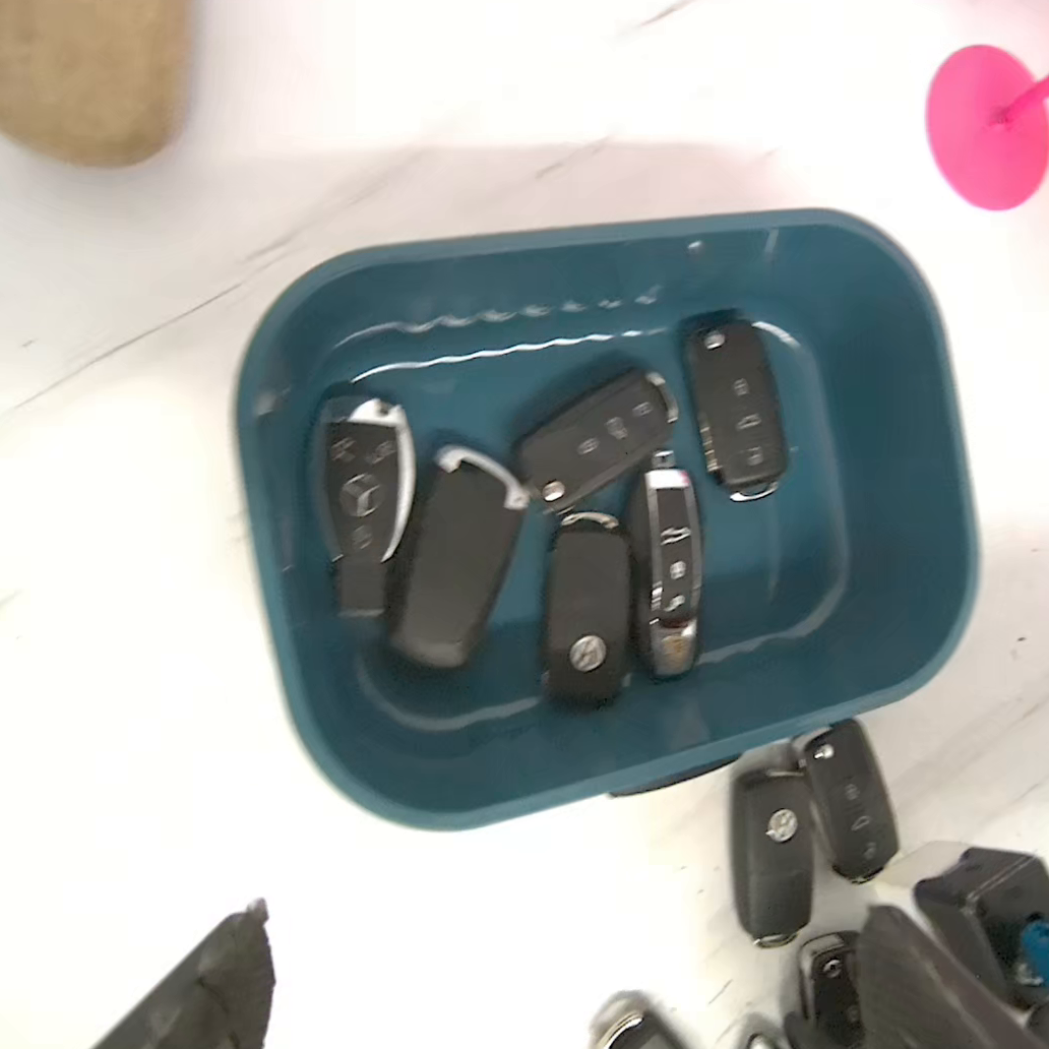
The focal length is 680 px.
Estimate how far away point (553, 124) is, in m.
0.273
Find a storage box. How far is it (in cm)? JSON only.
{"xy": [906, 468], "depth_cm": 26.6}
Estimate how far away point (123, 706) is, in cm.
23.7
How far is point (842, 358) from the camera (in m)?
0.287
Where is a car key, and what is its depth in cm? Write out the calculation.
Location: (582, 615)
Edges: (545, 608), (632, 611)
Size in the image = sqrt((632 - 545)^2 + (611 - 608)^2) = 87 px
Physical size ≈ 3.4 cm
Distance = focal length * physical size / size in the image = 680 * 3.4 / 87 = 26.6 cm
